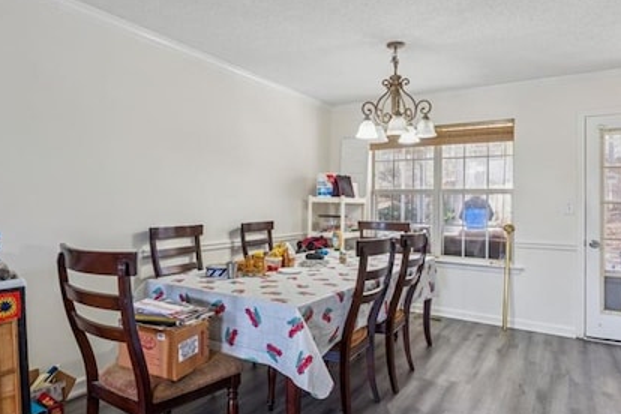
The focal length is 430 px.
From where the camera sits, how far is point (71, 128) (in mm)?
2550

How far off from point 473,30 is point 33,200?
2913 millimetres

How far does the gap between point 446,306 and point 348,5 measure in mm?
3169

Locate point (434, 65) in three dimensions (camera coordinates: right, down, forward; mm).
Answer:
(1029, -1180, 3652)

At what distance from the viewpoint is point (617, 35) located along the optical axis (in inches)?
119

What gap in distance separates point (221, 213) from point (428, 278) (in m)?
1.81

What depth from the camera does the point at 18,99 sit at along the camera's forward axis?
231 cm

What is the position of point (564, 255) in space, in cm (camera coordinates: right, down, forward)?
(230, 44, 395)

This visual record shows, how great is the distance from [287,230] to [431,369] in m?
2.03

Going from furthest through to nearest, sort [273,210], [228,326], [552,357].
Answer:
[273,210], [552,357], [228,326]

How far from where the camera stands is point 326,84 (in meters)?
4.29

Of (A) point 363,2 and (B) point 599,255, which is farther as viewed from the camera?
(B) point 599,255

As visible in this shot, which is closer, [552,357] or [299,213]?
[552,357]

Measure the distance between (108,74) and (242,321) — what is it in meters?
1.87

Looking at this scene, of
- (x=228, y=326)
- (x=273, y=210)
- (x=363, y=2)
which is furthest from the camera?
(x=273, y=210)

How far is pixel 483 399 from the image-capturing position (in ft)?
8.65

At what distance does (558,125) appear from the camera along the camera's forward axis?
3.98m

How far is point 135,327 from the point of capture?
156 cm

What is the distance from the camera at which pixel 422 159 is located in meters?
4.77

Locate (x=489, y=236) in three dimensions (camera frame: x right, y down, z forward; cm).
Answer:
(181, 30, 441)

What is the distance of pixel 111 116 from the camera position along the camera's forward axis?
2.78m

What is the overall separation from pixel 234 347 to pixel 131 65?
2034 mm

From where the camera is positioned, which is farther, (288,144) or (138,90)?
(288,144)
